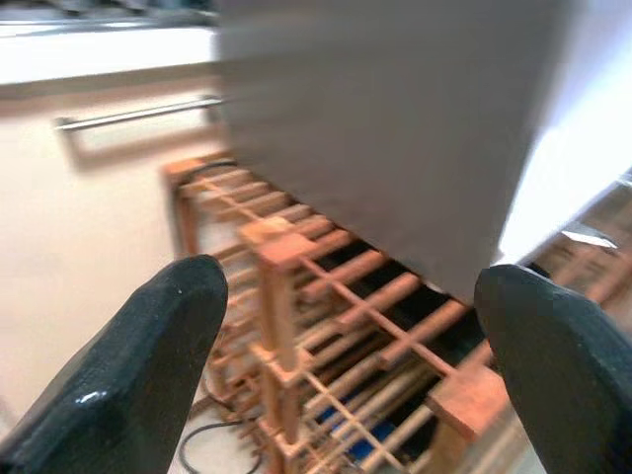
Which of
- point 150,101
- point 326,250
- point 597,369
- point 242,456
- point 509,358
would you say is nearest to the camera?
point 597,369

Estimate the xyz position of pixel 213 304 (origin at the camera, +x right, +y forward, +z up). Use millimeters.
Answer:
(-23, 89, -15)

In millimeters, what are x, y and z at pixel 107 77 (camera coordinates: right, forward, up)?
(-251, 474, 189)

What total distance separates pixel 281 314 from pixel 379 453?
181 millimetres

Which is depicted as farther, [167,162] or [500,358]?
[167,162]

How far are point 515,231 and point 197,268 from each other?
0.942ft

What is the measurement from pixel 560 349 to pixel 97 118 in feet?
1.780

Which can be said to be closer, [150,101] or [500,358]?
[500,358]

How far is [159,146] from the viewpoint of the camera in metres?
0.558

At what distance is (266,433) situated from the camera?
2.069 feet

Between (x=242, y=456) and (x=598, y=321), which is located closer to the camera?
(x=598, y=321)

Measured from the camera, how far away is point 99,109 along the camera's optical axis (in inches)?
19.05

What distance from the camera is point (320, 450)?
579 millimetres

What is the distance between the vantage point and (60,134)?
0.471 metres

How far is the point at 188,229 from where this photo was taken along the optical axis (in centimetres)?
62.1

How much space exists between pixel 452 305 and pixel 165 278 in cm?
29.9

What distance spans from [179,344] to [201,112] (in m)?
0.554

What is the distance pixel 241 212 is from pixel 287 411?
27.2cm

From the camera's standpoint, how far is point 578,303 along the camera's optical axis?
0.072 m

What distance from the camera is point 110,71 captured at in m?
0.468

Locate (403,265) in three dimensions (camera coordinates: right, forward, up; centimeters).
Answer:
(7.8, 37.5, -2.6)

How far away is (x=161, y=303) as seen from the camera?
0.070 m

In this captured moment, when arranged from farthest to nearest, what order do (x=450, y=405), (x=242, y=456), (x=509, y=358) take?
(x=242, y=456)
(x=450, y=405)
(x=509, y=358)
